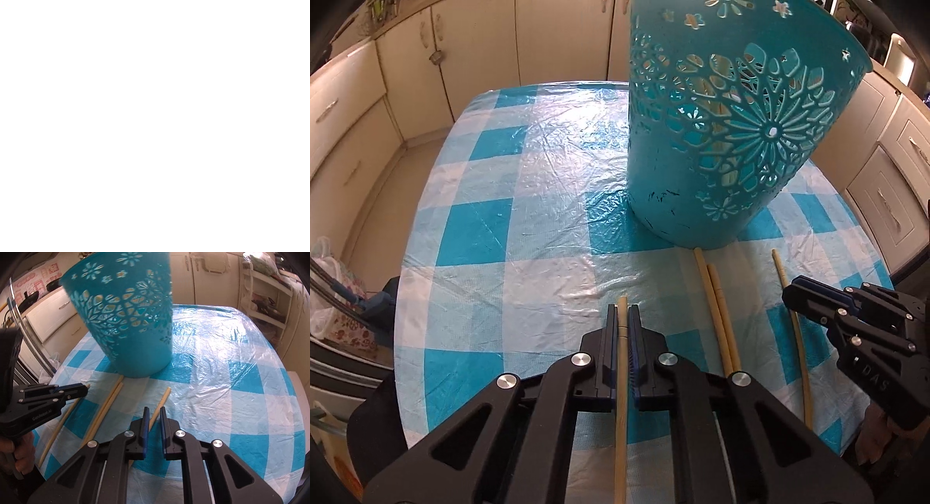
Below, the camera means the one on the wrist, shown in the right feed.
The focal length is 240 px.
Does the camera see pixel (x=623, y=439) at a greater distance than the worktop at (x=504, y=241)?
No
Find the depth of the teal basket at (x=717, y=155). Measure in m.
0.090 meters
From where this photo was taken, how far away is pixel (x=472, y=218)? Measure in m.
0.152 meters
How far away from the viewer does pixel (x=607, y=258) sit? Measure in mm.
148 millimeters
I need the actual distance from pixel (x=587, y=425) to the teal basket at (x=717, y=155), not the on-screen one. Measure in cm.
14.0 centimeters
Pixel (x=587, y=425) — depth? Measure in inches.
3.7 inches
